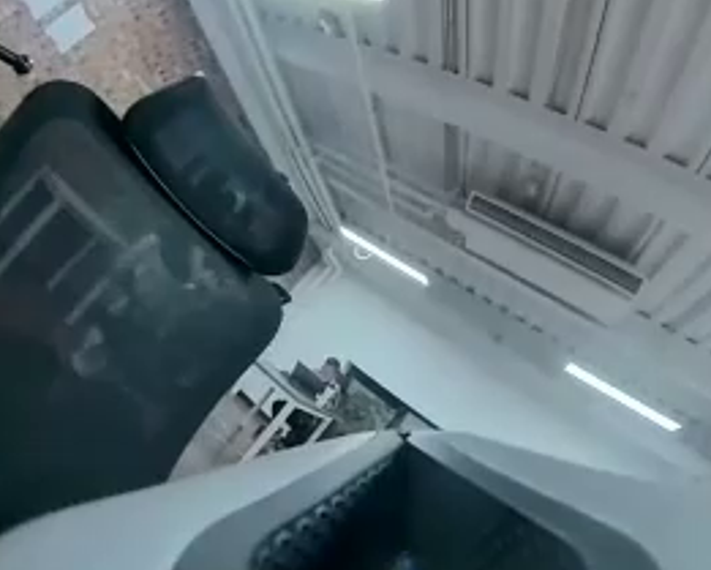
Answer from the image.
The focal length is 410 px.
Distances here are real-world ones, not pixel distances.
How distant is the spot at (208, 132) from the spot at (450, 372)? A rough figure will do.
4.0 m

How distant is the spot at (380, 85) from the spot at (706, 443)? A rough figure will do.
4.5 m

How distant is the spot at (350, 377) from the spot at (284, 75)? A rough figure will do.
3.1 m

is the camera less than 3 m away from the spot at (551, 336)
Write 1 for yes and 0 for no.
0

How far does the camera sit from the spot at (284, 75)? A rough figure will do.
3.1 m

